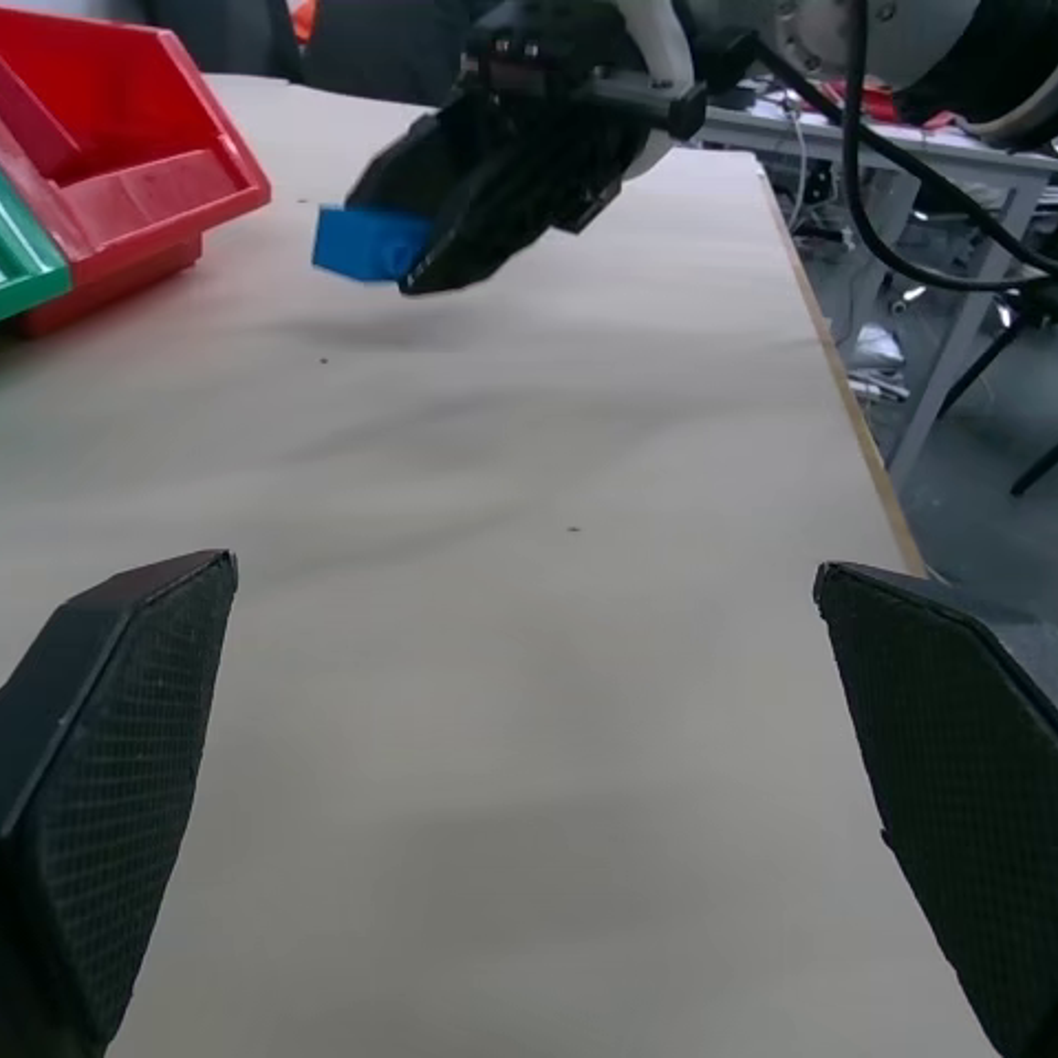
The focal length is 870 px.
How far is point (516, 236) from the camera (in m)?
0.271
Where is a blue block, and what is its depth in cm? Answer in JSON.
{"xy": [364, 243], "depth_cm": 26.8}
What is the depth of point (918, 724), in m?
0.080
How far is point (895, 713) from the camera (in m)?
0.085
